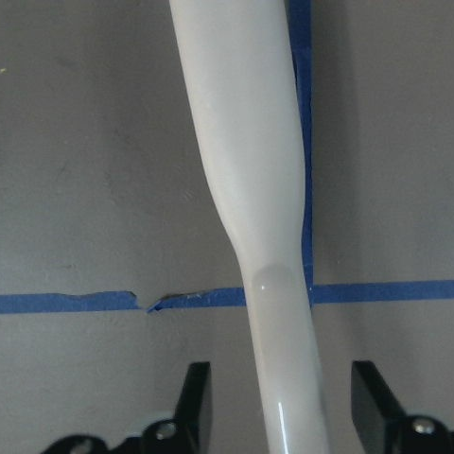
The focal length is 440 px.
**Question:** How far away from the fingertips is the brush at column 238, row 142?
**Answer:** approximately 0.089 m

